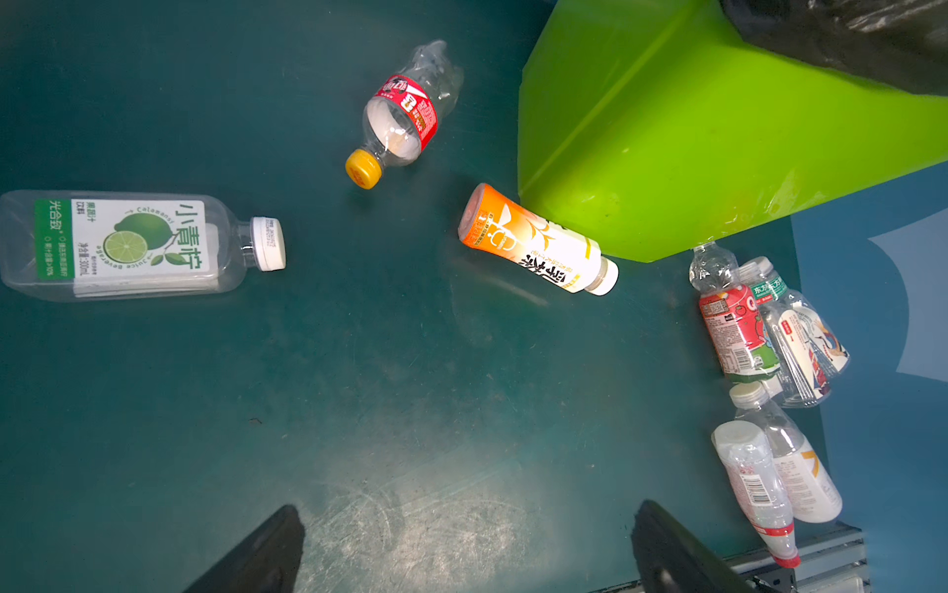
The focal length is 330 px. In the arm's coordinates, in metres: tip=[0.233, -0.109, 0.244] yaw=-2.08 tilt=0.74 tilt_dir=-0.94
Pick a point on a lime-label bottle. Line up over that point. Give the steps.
Lime-label bottle: pixel (123, 241)
Where the gripper would land: (373, 429)
Offset right in the image ≈ -0.178 m
Offset up in the image ≈ 0.128 m
Image right, in the arm's axes = (cos(yaw), sin(yaw)) = (cos(-2.08), sin(-2.08)) = (-0.487, -0.873)
Image up, in the arm's axes = (-sin(yaw), cos(yaw)) = (0.873, -0.487)
Move = offset right × image right + offset up × image up = -0.178 × (-0.487, -0.873) + 0.128 × (0.873, -0.487) = (0.198, 0.093) m
New position = tip + move = (0.233, -0.109) + (0.198, 0.093) = (0.431, -0.016) m
Distance to move = √(0.198² + 0.093²) = 0.219 m
Lined up before the move (within 0.02 m)? 0.219 ≥ 0.02, so no
